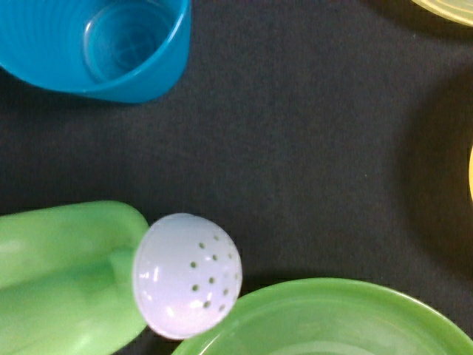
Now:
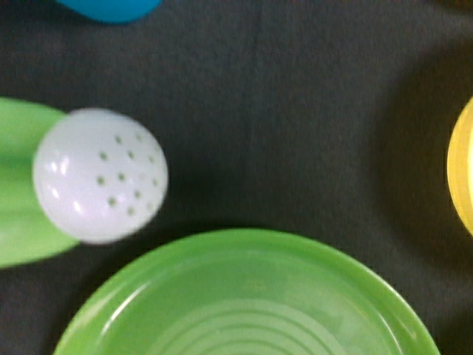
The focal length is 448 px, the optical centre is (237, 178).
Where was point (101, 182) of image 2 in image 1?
[195, 288]
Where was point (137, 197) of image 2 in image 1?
[225, 294]
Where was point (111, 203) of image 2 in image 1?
[206, 306]
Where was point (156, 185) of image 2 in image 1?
[237, 278]
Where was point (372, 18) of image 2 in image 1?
[378, 60]
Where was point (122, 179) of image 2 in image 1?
[211, 282]
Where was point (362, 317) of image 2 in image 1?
[414, 342]
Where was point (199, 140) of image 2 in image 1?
[234, 198]
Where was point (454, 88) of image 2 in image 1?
[464, 114]
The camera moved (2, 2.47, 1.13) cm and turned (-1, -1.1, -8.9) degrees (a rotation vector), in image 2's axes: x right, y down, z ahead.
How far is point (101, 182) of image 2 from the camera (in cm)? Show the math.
In image 1: (195, 288)
Lens distortion: small
Corrected for the turn = (195, 288) rotated by (1, 1.1, 8.9) degrees = (188, 272)
Parallax in y = 272 - 182 = 90 px
Pixels from centre = 272 - 178 = 94 px
Depth = (focal length * move down - pixels from centre * move ahead) / parallax = (448 * 2.47 - 94 * 1.13) / 90 = (1106.56 - 106.22) / 90 = 1000.34 / 90 = 11.1 cm
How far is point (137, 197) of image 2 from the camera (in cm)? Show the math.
In image 1: (225, 294)
Lens distortion: small
Corrected for the turn = (225, 294) rotated by (1, 1.1, 8.9) degrees = (216, 283)
Parallax in y = 283 - 197 = 86 px
Pixels from centre = 283 - 178 = 105 px
Depth = (focal length * move down - pixels from centre * move ahead) / parallax = (448 * 2.47 - 105 * 1.13) / 86 = (1106.56 - 118.65) / 86 = 987.91 / 86 = 11.5 cm
